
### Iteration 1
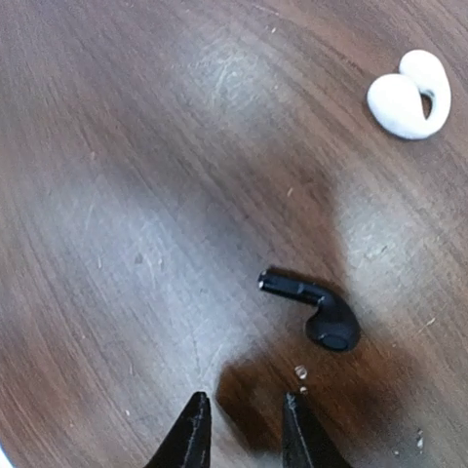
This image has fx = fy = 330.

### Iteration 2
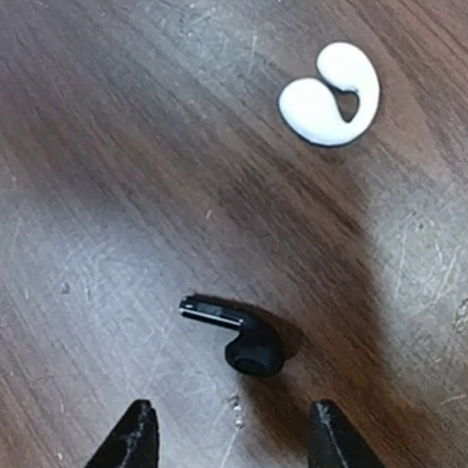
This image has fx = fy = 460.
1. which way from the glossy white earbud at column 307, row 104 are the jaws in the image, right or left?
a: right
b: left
b
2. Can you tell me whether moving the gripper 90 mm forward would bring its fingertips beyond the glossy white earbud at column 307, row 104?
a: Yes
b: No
a
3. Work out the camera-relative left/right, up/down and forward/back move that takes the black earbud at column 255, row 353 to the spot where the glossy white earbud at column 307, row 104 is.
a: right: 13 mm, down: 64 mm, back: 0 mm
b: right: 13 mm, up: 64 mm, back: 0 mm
b
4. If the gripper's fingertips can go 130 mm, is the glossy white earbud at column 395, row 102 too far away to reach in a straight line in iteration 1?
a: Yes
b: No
b
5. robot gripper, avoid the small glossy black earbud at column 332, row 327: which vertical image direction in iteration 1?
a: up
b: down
b
